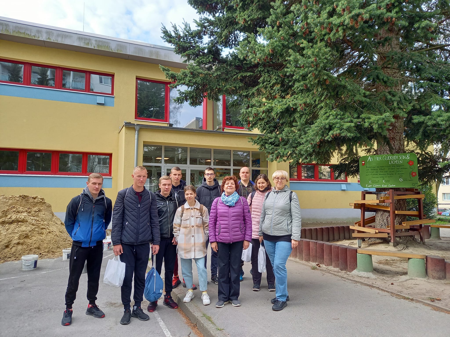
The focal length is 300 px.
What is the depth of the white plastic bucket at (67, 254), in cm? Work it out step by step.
Opposite edges: (66, 248), (66, 260)
Physical size: about 31.0 cm
Size in pixels = 260 - 248 = 12 px
Distance from the camera = focal length * physical size / size in pixels = 300 * 31.0 / 12 = 775.0 cm
